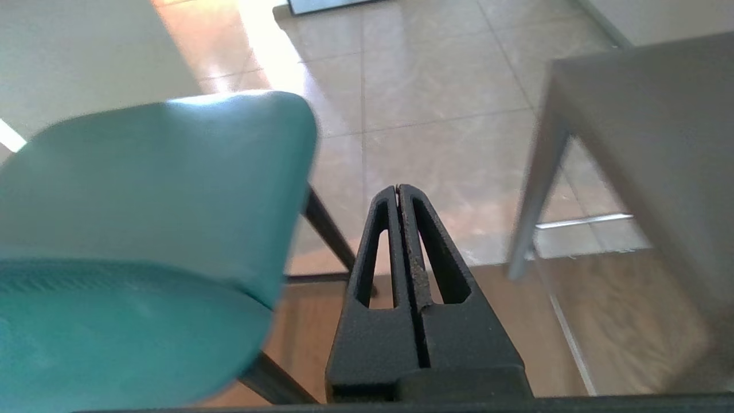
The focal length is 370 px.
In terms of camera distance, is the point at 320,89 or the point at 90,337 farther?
the point at 320,89

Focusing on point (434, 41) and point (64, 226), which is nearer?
point (64, 226)

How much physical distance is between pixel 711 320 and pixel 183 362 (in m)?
0.396

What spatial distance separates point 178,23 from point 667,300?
3.035 metres

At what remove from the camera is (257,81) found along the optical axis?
180.1cm

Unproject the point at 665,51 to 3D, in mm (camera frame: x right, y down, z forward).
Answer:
(374, -202, 462)

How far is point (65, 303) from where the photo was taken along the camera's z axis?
165 millimetres

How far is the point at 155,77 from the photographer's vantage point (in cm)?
101.9

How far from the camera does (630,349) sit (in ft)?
2.581

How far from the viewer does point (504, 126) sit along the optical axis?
1.288m

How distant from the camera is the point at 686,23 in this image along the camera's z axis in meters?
1.021

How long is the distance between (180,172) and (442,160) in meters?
0.956

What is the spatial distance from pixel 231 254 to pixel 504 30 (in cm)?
177.1

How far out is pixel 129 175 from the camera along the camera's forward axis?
421 millimetres

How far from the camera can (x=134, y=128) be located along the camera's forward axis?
1.601ft

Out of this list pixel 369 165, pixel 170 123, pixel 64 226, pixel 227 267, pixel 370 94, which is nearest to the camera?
pixel 227 267

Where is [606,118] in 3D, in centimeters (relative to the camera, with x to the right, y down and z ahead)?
(26.5, -10.3, 41.0)
